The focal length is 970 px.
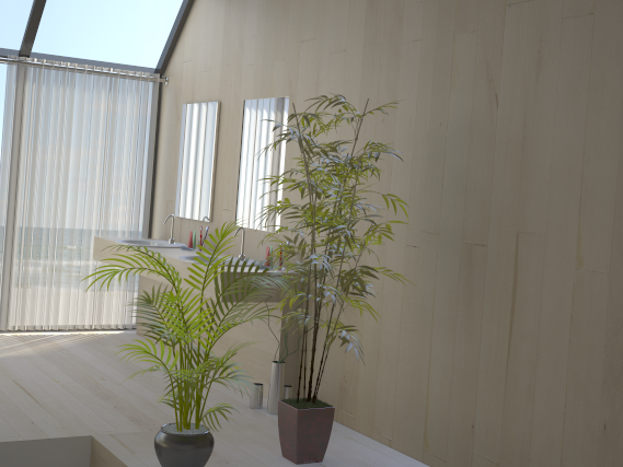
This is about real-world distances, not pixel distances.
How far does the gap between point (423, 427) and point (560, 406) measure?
0.95 metres

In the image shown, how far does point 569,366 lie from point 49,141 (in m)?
4.88

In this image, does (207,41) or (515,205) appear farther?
(207,41)

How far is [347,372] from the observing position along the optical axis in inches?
211

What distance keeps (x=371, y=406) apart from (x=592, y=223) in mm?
1811

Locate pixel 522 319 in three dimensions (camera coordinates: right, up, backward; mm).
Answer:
(908, -371, -4152)

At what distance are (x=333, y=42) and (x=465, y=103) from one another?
1.34m

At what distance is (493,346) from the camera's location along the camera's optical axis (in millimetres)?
4314

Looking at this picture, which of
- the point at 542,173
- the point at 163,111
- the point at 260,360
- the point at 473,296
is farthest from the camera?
the point at 163,111

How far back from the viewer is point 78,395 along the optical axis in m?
5.65

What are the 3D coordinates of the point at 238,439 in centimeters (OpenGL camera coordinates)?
(-37, -103, -494)

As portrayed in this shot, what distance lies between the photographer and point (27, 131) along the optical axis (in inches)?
290

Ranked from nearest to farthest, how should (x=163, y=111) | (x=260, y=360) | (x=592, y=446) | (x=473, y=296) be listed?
(x=592, y=446), (x=473, y=296), (x=260, y=360), (x=163, y=111)

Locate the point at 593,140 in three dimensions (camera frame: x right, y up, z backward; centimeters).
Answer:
(113, 37, -382)

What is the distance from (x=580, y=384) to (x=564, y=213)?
690 mm

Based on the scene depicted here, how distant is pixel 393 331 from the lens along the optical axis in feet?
16.4

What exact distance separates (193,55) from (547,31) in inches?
154

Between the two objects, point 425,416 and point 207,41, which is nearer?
point 425,416

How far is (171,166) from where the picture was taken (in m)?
7.73

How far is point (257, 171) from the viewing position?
641 centimetres

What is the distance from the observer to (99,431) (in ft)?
16.1

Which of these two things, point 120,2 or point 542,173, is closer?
point 542,173

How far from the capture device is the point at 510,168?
13.9 ft
